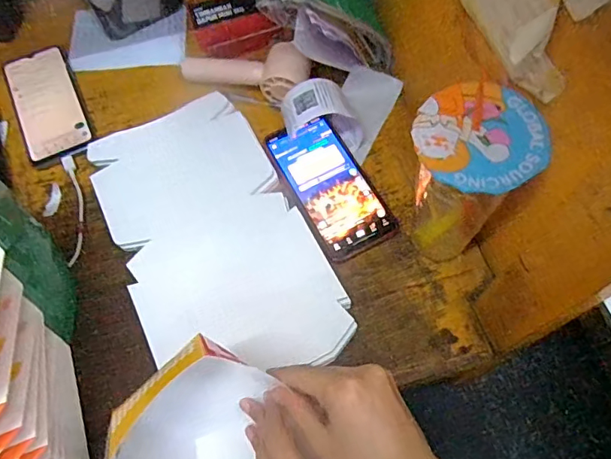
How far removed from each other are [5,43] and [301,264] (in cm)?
50.5

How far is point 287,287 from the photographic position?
1.579ft

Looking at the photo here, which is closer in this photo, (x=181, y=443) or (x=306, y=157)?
(x=181, y=443)

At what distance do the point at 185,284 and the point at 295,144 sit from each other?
191 millimetres

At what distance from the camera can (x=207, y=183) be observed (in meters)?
0.535

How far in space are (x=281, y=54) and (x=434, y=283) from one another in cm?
29.5

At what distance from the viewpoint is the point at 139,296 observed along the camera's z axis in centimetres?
48.0

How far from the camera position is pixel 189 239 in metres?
0.509

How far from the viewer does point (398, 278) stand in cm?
48.8

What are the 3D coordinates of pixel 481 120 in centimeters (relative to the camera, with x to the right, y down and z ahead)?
(12.4, -7.7, 35.0)

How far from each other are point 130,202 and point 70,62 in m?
0.223

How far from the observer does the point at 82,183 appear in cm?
55.0

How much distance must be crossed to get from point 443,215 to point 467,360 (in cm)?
13.6

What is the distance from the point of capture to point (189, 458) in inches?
16.37

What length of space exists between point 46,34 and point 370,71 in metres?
0.452

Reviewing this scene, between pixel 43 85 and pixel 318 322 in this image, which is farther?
pixel 43 85

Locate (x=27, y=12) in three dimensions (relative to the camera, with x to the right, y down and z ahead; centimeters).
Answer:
(-36.9, -28.8, 66.1)

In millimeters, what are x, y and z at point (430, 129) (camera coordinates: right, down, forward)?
(88, -70, 350)

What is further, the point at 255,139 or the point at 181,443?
the point at 255,139

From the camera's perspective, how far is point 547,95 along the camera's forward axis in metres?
0.328

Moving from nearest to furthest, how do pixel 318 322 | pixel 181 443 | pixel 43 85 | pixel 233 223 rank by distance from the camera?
pixel 181 443
pixel 318 322
pixel 233 223
pixel 43 85

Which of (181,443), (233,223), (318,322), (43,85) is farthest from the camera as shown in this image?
(43,85)

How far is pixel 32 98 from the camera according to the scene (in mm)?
580
